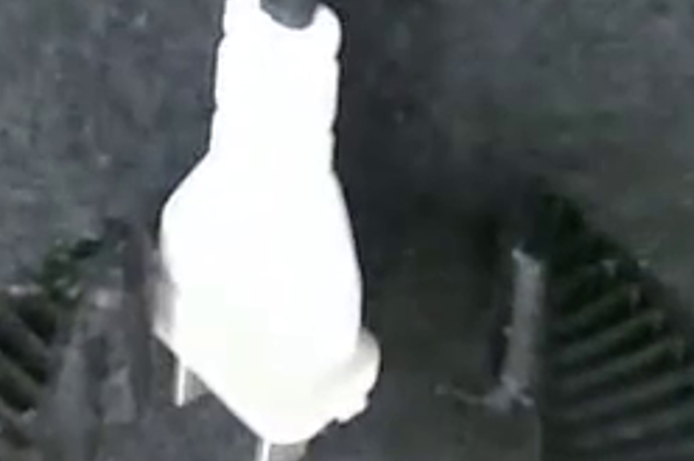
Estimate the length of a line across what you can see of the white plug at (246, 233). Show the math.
True size ~ 1.8 cm
Edges: (161, 244), (347, 221)
Apparent size = sqrt((347 - 161)**2 + (244 - 221)**2) = 187 px
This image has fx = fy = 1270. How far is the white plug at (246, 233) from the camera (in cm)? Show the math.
Distance from the camera = focal length * true size / apparent size = 1270 * 1.8 / 187 = 12.2 cm
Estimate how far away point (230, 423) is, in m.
0.14
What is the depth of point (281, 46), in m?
0.10
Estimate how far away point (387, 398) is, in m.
0.13
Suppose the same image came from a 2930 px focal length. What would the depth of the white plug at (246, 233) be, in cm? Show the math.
Distance from the camera = focal length * true size / apparent size = 2930 * 1.8 / 187 = 28.2 cm
